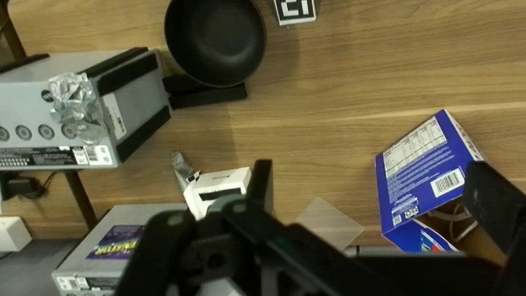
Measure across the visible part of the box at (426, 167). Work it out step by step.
Physical span: about 19.0 cm
Edge pixels: (379, 211), (465, 133)
Span in pixels = sqrt((465 - 379)^2 + (211 - 133)^2) = 116 px
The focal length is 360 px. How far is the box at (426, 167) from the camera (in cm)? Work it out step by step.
Depth = focal length * physical span / span in pixels = 360 * 19.0 / 116 = 59.0 cm
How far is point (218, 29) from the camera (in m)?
0.647
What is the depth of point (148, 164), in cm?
79.4
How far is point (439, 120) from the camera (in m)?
0.649
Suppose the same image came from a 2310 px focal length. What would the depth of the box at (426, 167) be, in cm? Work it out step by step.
Depth = focal length * physical span / span in pixels = 2310 * 19.0 / 116 = 378.4 cm
